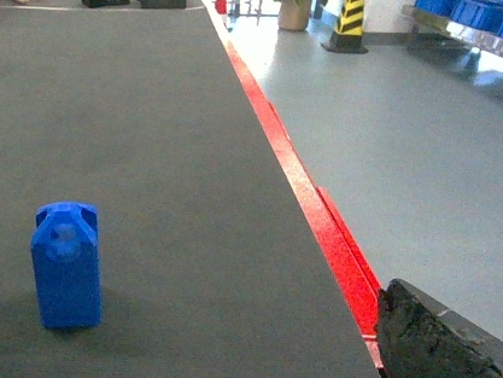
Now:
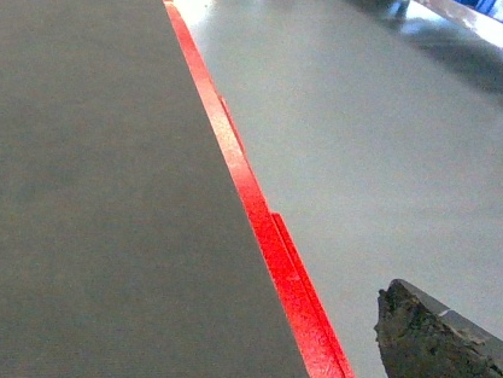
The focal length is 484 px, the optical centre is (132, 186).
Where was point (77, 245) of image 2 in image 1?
[131, 203]
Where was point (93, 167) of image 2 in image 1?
[148, 150]
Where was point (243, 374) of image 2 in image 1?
[282, 300]
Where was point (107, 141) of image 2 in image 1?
[162, 133]
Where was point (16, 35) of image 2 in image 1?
[83, 60]
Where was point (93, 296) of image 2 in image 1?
[143, 238]
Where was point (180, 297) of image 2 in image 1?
[224, 243]
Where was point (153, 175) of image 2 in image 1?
[203, 157]
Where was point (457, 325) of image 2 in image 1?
on the gripper
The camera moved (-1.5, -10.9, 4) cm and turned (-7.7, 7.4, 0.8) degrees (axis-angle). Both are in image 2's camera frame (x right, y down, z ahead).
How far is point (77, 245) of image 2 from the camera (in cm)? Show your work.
In image 1: (131, 203)
Lens distortion: small
With the camera's turn undone = (131, 203) rotated by (7.7, -7.4, -0.8) degrees = (68, 138)
Parallax in y = 138 − 245 = -107 px
Pixels from centre = 138 − 186 = -48 px
Depth = (focal length × move down − pixels from centre × move ahead) ÷ parallax = (484 × (-10.9) − (-48) × 4) ÷ (-107) = (-5275.6 − (-192)) ÷ (-107) = -5083.6 ÷ (-107) = 47.5 cm
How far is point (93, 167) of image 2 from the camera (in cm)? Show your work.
In image 1: (148, 150)
Lens distortion: small
With the camera's turn undone = (148, 150) rotated by (7.7, -7.4, -0.8) degrees = (84, 83)
Parallax in y = 83 − 167 = -84 px
Pixels from centre = 83 − 186 = -103 px
Depth = (focal length × move down − pixels from centre × move ahead) ÷ parallax = (484 × (-10.9) − (-103) × 4) ÷ (-84) = (-5275.6 − (-412)) ÷ (-84) = -4863.6 ÷ (-84) = 57.9 cm
